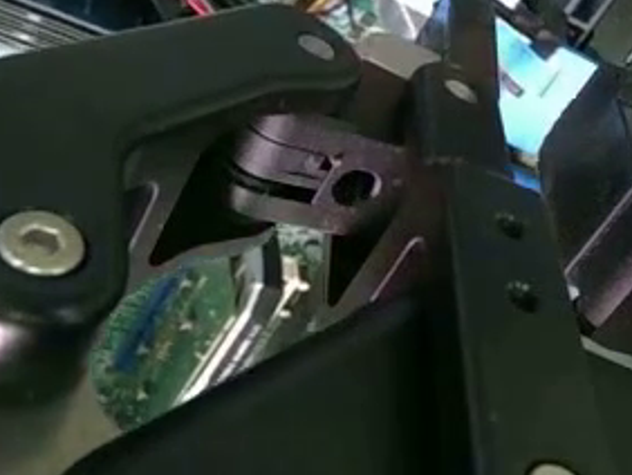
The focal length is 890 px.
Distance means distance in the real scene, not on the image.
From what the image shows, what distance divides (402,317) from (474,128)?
0.032 metres

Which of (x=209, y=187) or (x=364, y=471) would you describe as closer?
(x=364, y=471)

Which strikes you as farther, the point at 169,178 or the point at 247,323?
the point at 247,323

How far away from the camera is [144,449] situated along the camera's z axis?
6.6 centimetres

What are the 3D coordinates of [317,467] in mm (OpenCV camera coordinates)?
(0, 17, 69)

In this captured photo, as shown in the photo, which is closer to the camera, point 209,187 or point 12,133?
point 12,133

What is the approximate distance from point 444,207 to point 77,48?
40 millimetres

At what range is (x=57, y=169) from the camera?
0.078 meters

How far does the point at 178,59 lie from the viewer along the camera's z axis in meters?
0.096

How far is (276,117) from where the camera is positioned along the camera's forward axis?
0.102 m

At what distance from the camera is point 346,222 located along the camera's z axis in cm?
11.3

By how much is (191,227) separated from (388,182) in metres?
0.024

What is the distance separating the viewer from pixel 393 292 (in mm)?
97

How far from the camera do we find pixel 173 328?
366 millimetres

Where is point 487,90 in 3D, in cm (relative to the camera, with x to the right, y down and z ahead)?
(2.3, -1.9, 11.6)

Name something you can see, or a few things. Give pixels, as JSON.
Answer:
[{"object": "blue disk wire", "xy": [532, 108]}]

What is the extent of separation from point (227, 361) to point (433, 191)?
0.815 feet

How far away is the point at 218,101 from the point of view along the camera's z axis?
93 millimetres
